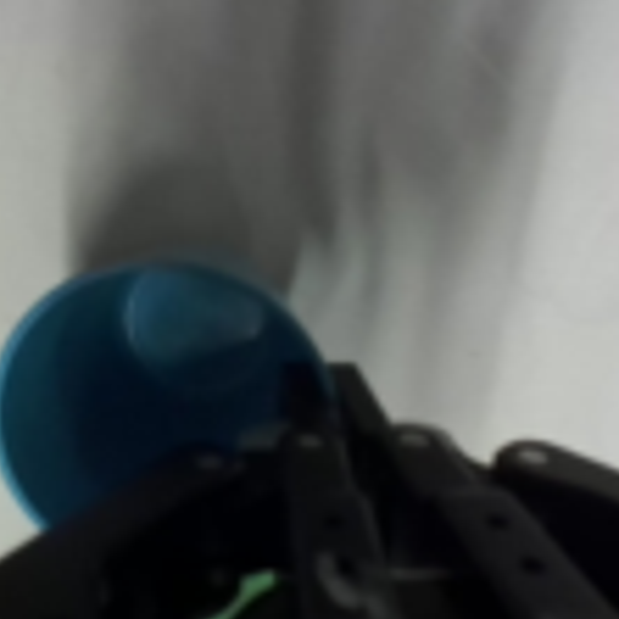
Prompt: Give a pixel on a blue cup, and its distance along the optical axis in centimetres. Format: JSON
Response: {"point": [147, 398], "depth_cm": 20.6}

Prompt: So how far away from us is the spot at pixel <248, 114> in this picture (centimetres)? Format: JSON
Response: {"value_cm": 21.3}

